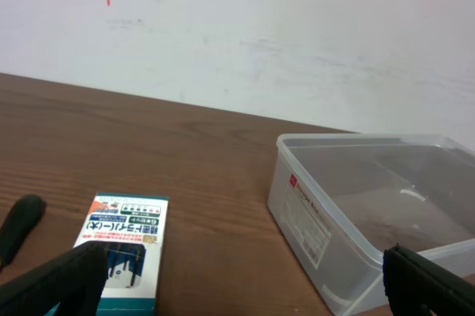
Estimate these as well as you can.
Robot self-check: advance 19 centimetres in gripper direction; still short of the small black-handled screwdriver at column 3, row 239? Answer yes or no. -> No.
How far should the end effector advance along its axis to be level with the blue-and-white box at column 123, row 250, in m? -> About 0.120 metres, forward only.
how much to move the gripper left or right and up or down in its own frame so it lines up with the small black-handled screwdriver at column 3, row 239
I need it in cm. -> Go 21.4 centimetres to the left and 10.2 centimetres down.
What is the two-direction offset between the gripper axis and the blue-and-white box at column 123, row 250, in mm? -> To line the gripper up with the blue-and-white box at column 123, row 250 in its own frame, it should move 109 millimetres to the left and 113 millimetres down.
